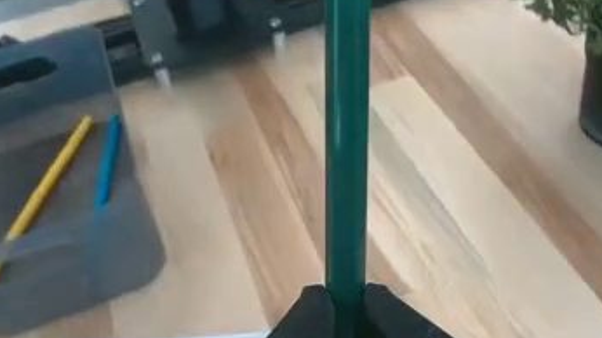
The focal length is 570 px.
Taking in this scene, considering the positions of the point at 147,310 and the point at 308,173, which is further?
the point at 308,173

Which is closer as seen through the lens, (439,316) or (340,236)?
(340,236)

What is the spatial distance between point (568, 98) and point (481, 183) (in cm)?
11.1

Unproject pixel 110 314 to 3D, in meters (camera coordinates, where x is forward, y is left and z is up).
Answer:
(0.337, 0.117, -0.089)

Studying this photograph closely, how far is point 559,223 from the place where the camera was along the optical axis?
348 millimetres

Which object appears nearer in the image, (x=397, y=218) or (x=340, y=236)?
(x=340, y=236)

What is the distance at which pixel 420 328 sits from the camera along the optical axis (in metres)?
0.084

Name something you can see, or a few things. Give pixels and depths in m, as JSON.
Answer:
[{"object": "grey tray", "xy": [63, 67], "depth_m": 0.429}, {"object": "long green stick", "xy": [345, 100], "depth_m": 0.098}, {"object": "pencils", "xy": [42, 192], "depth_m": 0.406}]

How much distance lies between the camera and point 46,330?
0.333 m

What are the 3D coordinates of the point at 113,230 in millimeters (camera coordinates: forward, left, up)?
(305, 102, -34)

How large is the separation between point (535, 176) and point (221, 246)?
0.212 m

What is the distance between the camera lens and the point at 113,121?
0.457 meters

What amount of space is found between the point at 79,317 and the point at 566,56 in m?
0.411

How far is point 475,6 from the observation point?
528 millimetres

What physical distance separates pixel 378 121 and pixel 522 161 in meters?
0.108

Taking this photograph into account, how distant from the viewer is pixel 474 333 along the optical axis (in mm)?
303

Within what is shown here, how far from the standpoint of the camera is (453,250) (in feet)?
1.126

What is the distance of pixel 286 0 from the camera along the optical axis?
547 millimetres
